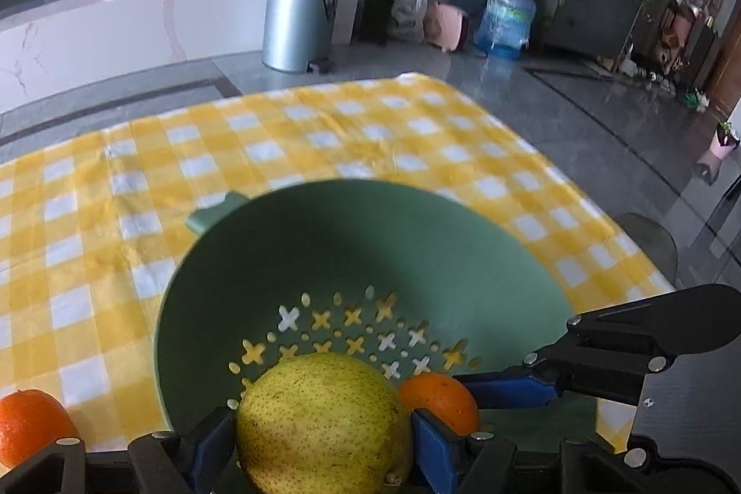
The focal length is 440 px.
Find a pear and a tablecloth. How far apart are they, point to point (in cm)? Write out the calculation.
Pear: at (324, 437), depth ~ 12.2 cm
Tablecloth: at (31, 248), depth ~ 27.4 cm
Offset across the image ~ 23.8 cm
Depth offset = 27.4 - 12.2 = 15.2 cm
Total distance = sqrt(offset across the image**2 + depth offset**2) = sqrt(23.8**2 + 15.2**2) = 28.2 cm
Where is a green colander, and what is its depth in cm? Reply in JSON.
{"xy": [441, 248], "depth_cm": 24.6}
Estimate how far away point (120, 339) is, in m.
0.24
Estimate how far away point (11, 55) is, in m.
0.96
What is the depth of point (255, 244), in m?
0.22
